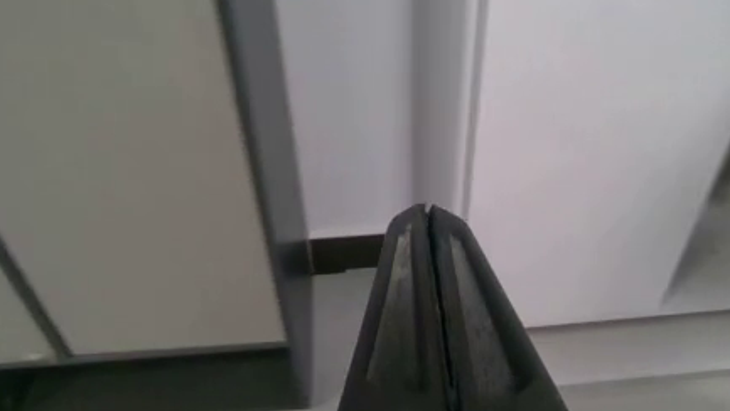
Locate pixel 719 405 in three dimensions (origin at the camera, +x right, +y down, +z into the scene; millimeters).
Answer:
(380, 214, 564)

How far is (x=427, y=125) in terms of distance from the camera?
0.520 meters

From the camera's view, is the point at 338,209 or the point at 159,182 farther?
the point at 338,209

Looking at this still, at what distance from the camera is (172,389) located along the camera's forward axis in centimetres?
55.8

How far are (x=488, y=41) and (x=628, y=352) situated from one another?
42.1 centimetres

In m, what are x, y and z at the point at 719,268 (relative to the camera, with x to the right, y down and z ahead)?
(0.369, 0.066, 0.559)

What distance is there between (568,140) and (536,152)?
0.078ft

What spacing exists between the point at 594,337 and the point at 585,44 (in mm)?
378

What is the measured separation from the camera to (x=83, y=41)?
341 mm

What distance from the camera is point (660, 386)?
583 millimetres

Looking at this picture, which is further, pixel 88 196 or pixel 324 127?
pixel 324 127

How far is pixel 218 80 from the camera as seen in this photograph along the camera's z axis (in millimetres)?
358

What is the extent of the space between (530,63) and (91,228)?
0.333 m

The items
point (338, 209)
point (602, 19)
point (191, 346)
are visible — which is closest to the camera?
point (602, 19)

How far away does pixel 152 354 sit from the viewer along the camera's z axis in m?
0.501

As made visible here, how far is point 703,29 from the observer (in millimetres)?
356

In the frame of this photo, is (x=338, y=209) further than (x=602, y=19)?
Yes

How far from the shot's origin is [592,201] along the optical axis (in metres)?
0.431

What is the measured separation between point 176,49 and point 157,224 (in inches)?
5.38

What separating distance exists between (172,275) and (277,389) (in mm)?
180

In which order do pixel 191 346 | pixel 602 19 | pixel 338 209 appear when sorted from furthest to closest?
pixel 338 209
pixel 191 346
pixel 602 19

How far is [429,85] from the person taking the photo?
1.615ft

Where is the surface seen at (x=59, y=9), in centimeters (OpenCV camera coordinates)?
(-17.5, -11.2, 33.1)
